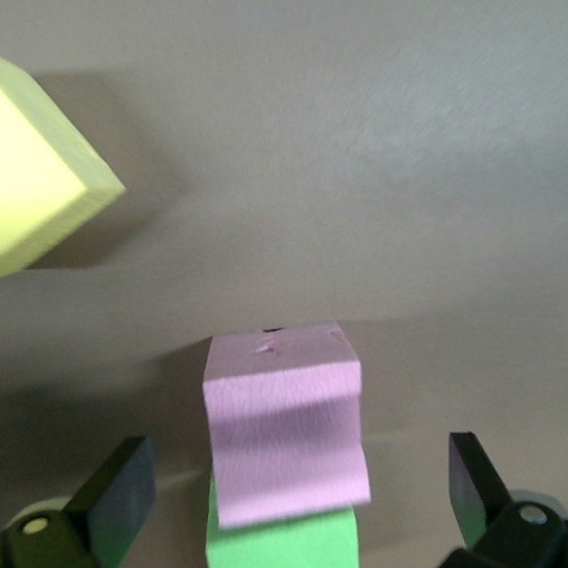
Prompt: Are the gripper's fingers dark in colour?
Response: Yes, they're black.

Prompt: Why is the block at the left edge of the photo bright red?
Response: It's actually yellow.

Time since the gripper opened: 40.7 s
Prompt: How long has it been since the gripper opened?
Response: It has been 40.7 s since the gripper opened.

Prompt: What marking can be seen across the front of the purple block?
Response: A darker shadow band

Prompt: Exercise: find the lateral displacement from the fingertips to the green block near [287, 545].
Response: Left by 8 mm

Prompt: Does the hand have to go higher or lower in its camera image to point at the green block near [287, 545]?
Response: Down

